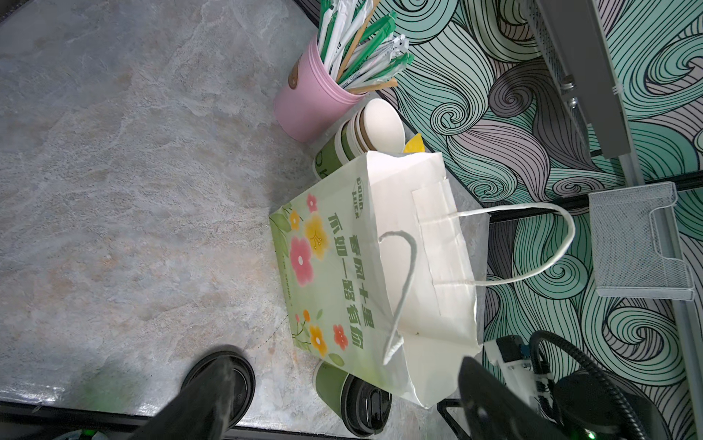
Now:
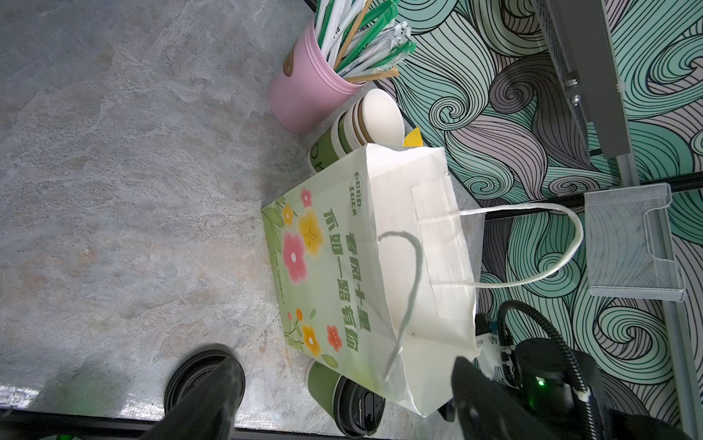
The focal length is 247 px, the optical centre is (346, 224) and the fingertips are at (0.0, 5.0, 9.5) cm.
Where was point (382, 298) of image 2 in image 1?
[384, 295]
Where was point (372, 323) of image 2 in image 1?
[376, 320]
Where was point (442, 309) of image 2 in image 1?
[444, 308]
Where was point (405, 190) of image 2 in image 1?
[406, 193]
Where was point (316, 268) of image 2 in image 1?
[322, 270]
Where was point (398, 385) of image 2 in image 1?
[401, 379]
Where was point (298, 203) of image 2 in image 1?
[304, 208]
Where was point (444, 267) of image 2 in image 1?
[445, 267]
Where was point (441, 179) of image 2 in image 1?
[440, 182]
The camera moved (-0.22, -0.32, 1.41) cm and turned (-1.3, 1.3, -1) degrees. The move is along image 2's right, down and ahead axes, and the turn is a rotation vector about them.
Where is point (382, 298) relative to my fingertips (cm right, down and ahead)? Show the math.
Match in image 1: (384, 295)
Lens distortion: small
Without the rotation = (384, 295) rotated by (1.3, -1.3, 1) degrees = (377, 289)
Shift in y = 289 - 298 = -9 px, too small to triangulate
Estimated depth ≈ 19.1 cm
Right of the camera ≈ 2.7 cm
Down from the camera ≈ 5.3 cm
Offset = (right, down, depth) - fingertips = (2.7, 5.3, 19.1) - (0.0, 5.0, 9.5) = (2.7, 0.3, 9.6) cm
Would the fingertips close on that exact spot? no
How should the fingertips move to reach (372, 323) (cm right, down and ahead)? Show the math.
Match in image 1: (376, 320)
Lens distortion: small
Without the rotation = (376, 320) rotated by (1.3, -1.3, 1) degrees = (368, 314)
Shift in y = 314 - 323 = -9 px, too small to triangulate
Estimated depth ≈ 20.8 cm
Right of the camera ≈ 2.2 cm
Down from the camera ≈ 7.8 cm
Offset = (right, down, depth) - fingertips = (2.2, 7.8, 20.8) - (0.0, 5.0, 9.5) = (2.2, 2.8, 11.3) cm
Would the fingertips close on that exact spot? no
